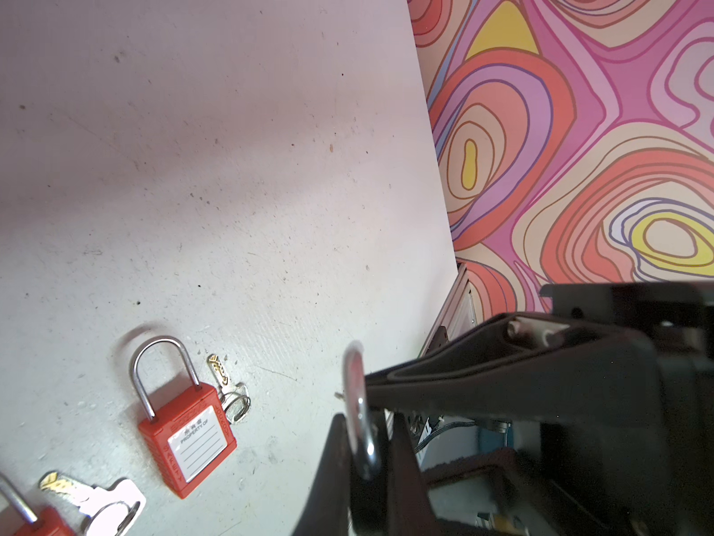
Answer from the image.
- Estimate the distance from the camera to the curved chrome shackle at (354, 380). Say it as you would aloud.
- Eighty millimetres.
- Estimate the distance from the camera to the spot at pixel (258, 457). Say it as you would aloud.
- Two hundred forty millimetres.
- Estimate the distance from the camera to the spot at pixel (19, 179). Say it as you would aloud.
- One hundred forty millimetres.
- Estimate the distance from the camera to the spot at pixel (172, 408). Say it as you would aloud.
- One hundred eighty-two millimetres.
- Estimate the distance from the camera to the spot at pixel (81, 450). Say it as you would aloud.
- One hundred fifty-six millimetres.
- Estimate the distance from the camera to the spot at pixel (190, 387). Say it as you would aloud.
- One hundred ninety-nine millimetres.
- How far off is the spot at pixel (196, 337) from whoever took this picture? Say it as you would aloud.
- Two hundred three millimetres.
